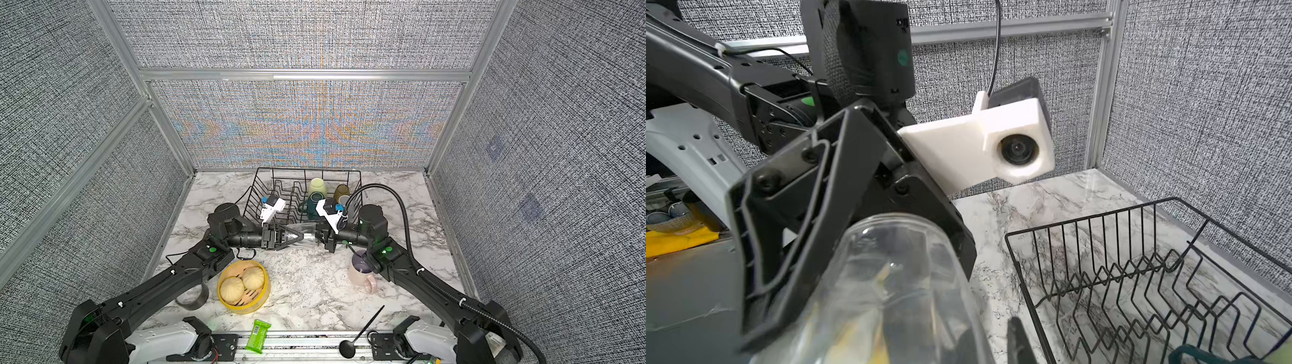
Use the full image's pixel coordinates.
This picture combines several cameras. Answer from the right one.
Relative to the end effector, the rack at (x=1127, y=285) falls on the right.
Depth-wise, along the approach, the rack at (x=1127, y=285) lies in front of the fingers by 262 mm.
